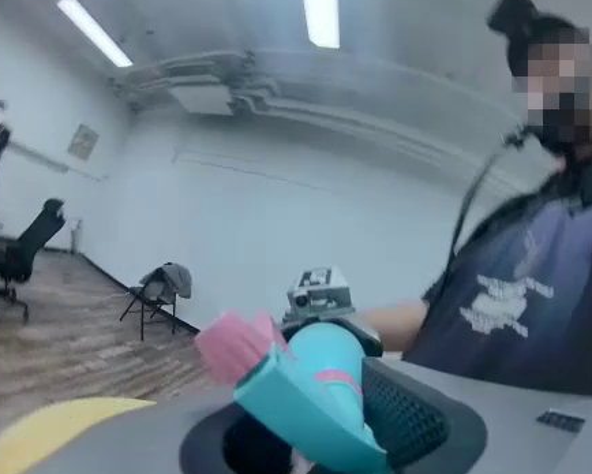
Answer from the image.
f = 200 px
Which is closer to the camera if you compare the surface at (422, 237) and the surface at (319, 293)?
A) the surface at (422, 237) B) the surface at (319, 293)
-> B)
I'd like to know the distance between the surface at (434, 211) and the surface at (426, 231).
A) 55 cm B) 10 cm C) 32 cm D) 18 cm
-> C)
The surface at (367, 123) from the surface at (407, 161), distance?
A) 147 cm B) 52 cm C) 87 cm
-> C)
